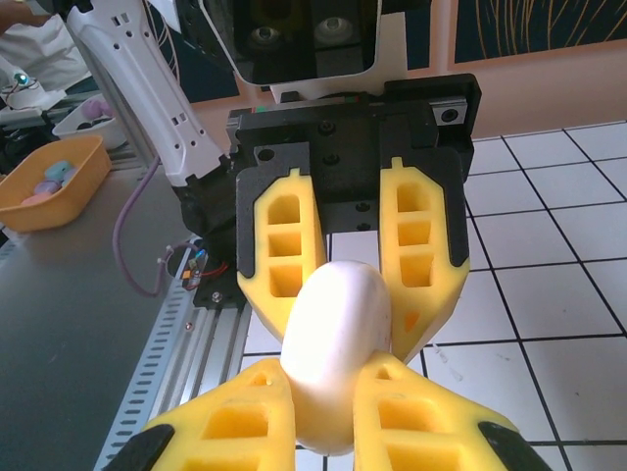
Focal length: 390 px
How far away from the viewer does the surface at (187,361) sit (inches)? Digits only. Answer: 17.6
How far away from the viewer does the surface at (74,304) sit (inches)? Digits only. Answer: 21.9
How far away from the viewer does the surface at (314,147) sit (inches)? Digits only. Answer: 5.8
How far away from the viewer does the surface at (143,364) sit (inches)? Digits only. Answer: 18.0
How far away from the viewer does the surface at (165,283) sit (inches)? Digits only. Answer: 21.8
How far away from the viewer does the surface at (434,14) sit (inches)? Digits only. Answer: 24.6
